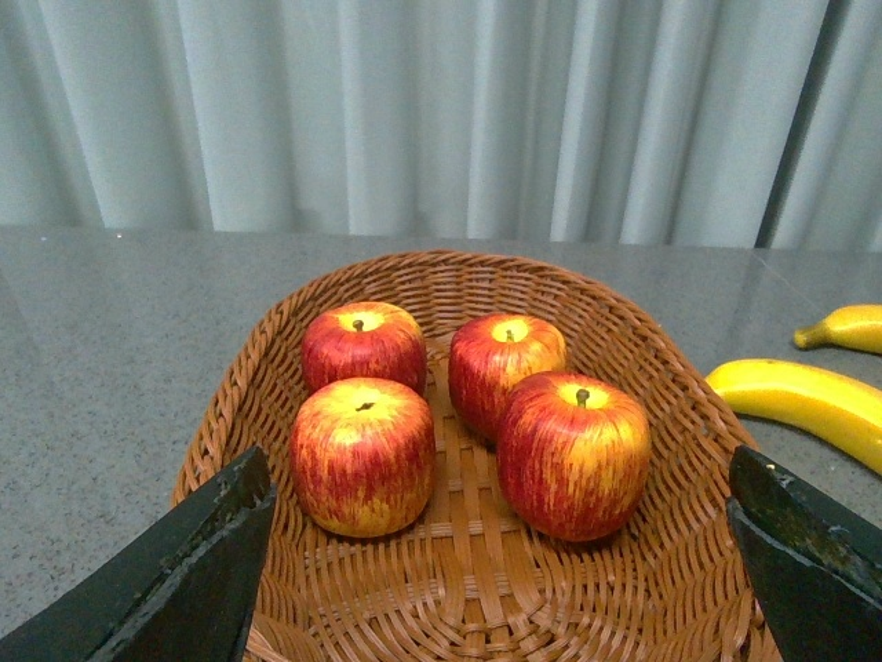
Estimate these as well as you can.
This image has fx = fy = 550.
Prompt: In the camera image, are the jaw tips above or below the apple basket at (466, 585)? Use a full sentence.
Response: The jaw tips appear above the apple basket at (466, 585) in the camera image.

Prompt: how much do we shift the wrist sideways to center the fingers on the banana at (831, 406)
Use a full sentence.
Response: For the fingers to line up with the banana at (831, 406), the hand should shift 8.9 in to the right.

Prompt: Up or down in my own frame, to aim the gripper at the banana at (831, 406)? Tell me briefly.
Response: The gripper should go down.

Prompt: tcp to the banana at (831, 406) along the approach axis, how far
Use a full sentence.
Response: Along the tool axis, the banana at (831, 406) sits beyond the tool tip by 7.4 in.

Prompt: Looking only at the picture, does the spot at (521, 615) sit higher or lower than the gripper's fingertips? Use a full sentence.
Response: The spot at (521, 615) is lower in the picture.

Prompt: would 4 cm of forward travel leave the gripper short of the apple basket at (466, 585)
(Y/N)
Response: Y

